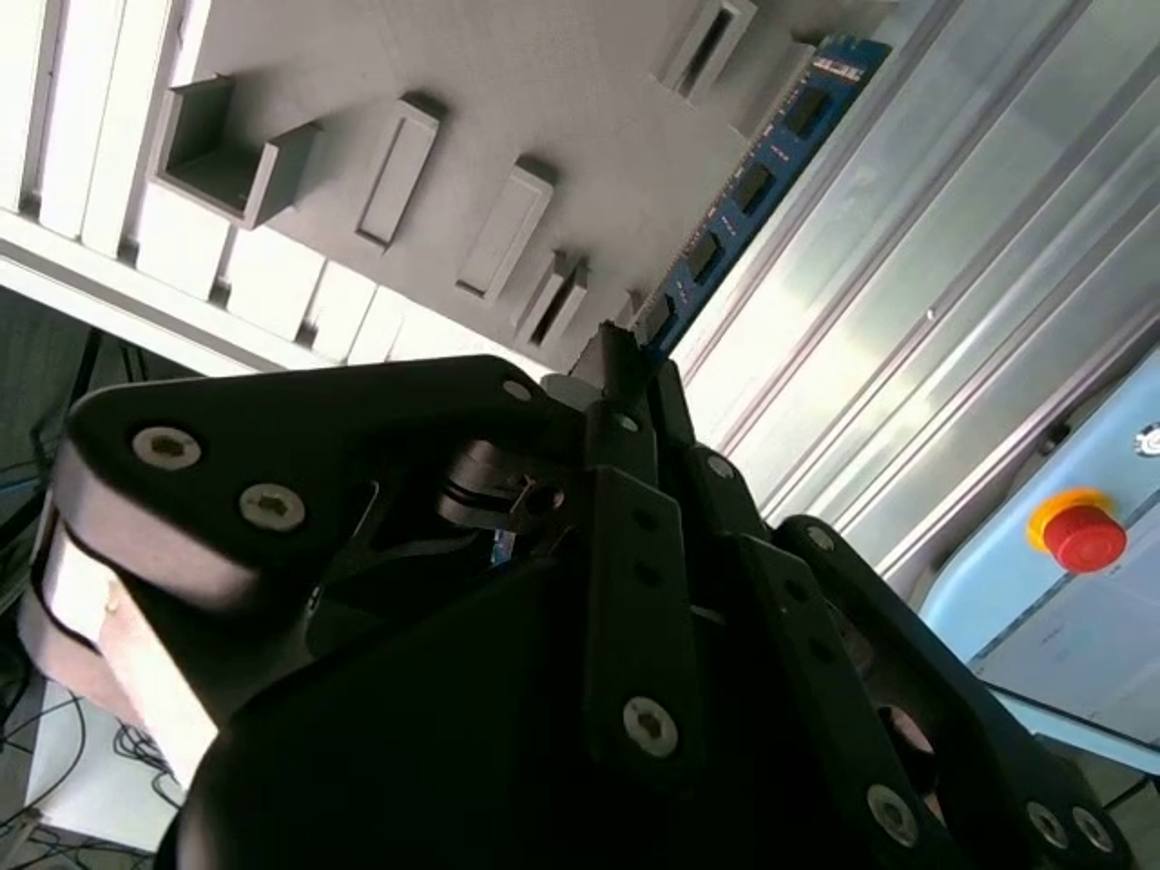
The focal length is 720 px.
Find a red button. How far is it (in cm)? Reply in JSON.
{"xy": [1084, 539], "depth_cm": 30.5}
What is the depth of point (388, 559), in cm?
9.9
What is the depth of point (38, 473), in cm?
134.6
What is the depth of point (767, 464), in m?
0.353
